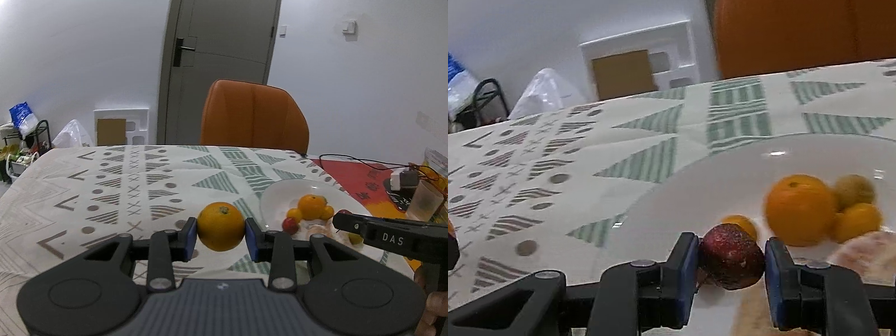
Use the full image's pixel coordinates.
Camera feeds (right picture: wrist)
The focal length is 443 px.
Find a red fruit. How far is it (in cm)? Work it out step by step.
Location: (732, 258)
Opposite edges: (720, 222), (741, 289)
Apparent span = √((741 − 720)² + (289 − 222)²) = 70 px
True span ≈ 2.2 cm
Distance from the camera = focal length × true span ÷ apparent span = 443 × 2.2 ÷ 70 = 13.9 cm
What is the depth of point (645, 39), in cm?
168.5
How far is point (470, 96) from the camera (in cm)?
169.1
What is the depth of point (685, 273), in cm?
10.5
